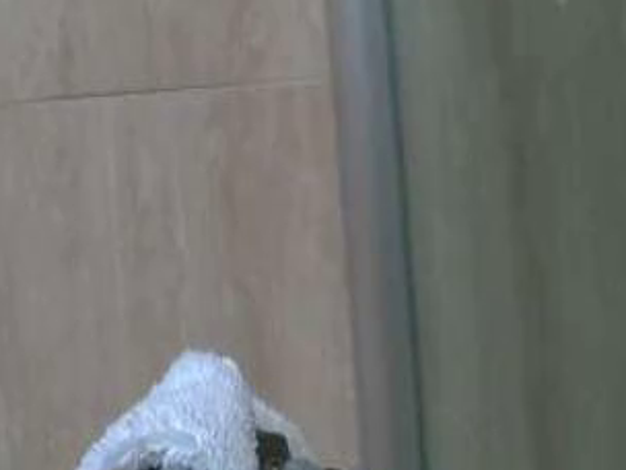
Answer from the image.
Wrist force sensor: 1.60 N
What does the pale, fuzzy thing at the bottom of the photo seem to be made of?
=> It seems to be made of a soft, fluffy fabric.
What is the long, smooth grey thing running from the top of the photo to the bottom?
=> A grey strip or post, maybe metal
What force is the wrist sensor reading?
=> 1.60 N
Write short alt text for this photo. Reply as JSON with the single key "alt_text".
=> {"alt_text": "Blurry close view of a light brown surface beside a greenish panel, with something pale at the bottom edge."}
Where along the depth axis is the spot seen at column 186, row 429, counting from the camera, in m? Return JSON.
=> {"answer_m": 0.170}
